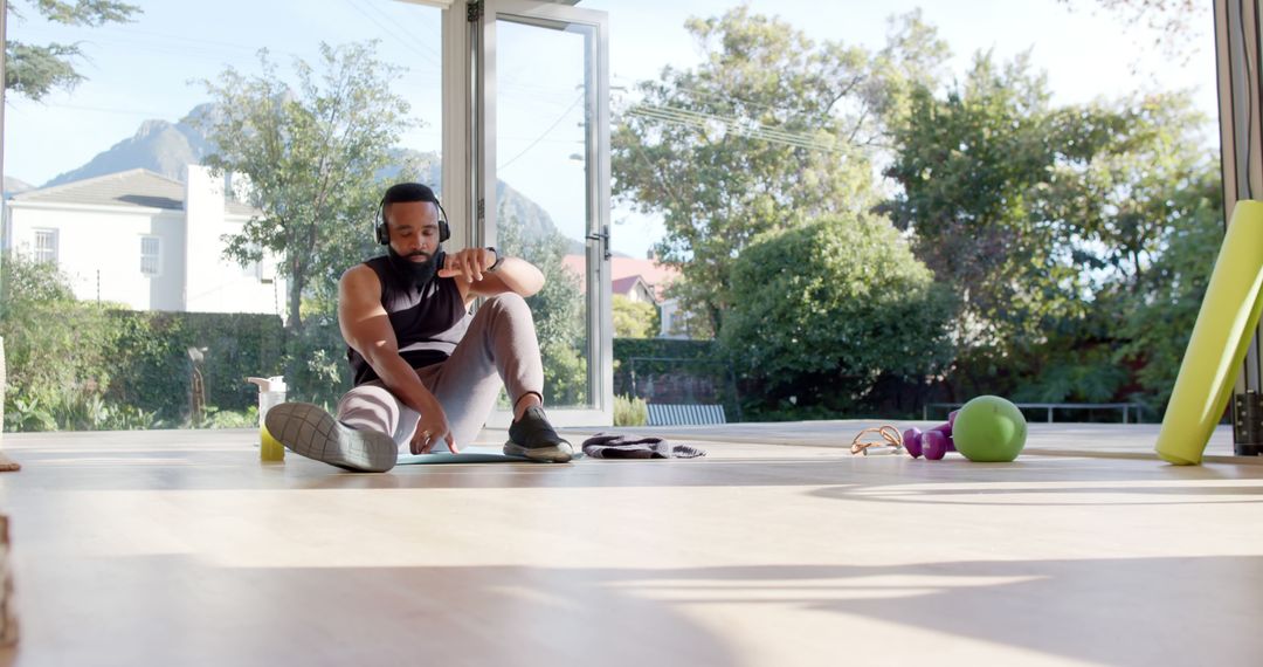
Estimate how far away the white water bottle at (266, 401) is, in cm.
294.3
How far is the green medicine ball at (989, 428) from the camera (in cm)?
284.8
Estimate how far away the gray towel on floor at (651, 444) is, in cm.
310.7
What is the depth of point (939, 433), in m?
3.035
